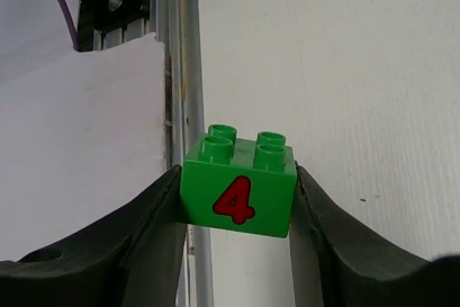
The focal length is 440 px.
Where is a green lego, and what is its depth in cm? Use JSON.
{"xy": [238, 182], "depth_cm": 12.2}
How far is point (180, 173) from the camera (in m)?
0.134
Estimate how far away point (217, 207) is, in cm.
12.4
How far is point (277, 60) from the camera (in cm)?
35.8
